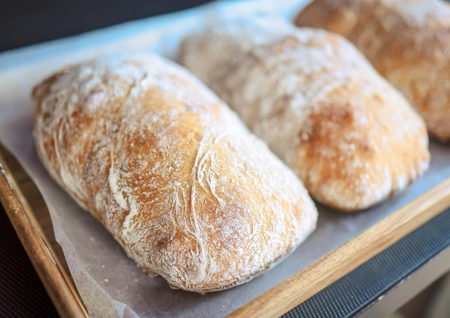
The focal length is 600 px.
Find the true width of the pale floured loaf @ (169,170).
a: 0.042 metres
b: 0.025 metres
c: 0.116 metres
d: 0.070 metres
c
What distance separates the pale floured loaf @ (169,170) from the camera?
a: 0.858 metres
b: 0.580 metres
c: 0.392 metres
c
